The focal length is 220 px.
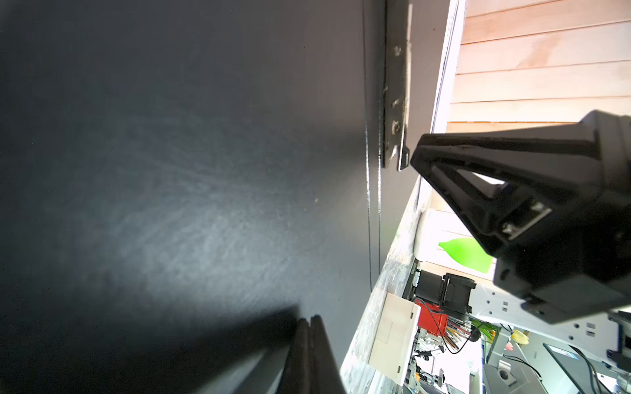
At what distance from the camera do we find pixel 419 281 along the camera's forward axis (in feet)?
1.814

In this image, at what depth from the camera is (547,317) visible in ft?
0.379

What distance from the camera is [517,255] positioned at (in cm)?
12.5

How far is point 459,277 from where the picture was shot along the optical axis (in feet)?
1.628

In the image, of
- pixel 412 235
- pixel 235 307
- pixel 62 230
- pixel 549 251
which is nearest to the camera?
pixel 62 230

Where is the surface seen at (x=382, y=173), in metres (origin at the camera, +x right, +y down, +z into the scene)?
(0.053, -0.020, 0.158)

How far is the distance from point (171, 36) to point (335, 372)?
0.273ft

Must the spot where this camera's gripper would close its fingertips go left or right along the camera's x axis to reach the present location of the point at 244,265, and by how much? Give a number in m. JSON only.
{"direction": "left", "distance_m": 0.017}

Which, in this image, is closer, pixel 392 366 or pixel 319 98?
pixel 319 98

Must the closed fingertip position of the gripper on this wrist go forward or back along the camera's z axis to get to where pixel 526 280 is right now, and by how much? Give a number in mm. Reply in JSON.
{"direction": "forward", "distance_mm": 26}

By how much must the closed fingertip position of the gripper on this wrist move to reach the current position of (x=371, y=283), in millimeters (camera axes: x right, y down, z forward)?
(56, 16, 102)

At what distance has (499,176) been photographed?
117mm

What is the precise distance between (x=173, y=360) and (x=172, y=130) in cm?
4.6

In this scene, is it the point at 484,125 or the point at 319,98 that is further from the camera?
the point at 484,125

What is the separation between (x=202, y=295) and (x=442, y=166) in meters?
0.145

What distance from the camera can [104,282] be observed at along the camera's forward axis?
3.6 cm

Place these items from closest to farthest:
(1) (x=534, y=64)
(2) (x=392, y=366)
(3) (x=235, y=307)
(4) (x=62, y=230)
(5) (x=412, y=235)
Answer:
(4) (x=62, y=230) → (3) (x=235, y=307) → (2) (x=392, y=366) → (5) (x=412, y=235) → (1) (x=534, y=64)

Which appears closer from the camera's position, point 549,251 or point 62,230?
point 62,230

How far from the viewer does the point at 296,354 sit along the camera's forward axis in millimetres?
72

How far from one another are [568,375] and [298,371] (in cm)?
111.6

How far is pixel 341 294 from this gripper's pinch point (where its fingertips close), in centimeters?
4.5

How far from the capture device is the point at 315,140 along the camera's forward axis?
7.7 centimetres

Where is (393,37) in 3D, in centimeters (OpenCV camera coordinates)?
(4.0, -7.4, 10.5)

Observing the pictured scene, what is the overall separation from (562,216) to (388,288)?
217 millimetres

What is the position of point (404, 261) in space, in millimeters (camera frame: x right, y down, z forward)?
(166, 96, 386)

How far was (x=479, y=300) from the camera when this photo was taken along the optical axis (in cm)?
45.1
